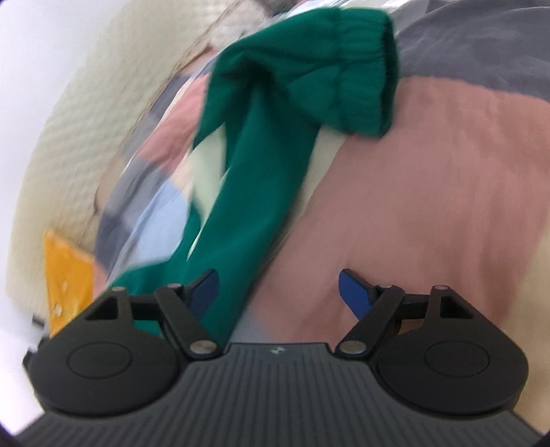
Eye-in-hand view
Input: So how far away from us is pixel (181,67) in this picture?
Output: Estimated at 76.7 centimeters.
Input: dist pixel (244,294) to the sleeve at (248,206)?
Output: Approximately 7.5 centimeters.
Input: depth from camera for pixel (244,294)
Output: Its depth is about 19.5 centimeters.
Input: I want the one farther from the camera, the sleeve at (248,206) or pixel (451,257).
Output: The sleeve at (248,206) is further.
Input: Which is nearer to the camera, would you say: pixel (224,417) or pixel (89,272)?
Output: That's pixel (224,417).
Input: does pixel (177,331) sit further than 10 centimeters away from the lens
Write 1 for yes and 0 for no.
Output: 0
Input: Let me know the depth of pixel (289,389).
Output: Estimated at 4.3 centimeters.
